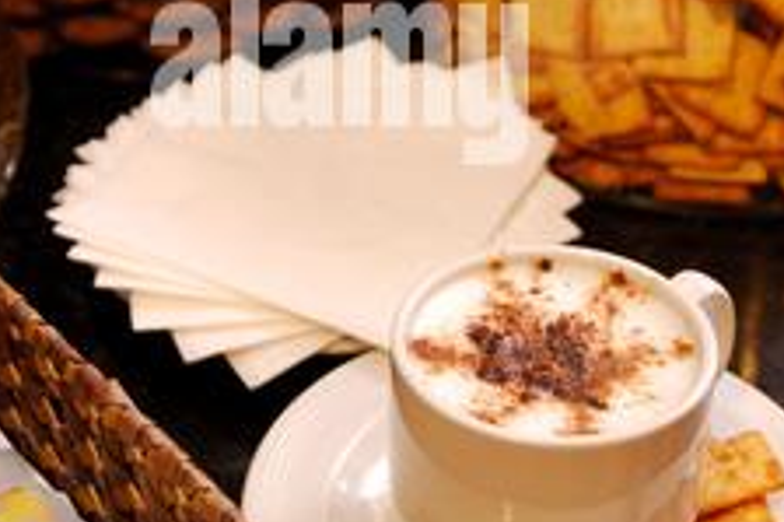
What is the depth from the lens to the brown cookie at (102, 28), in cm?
87.8
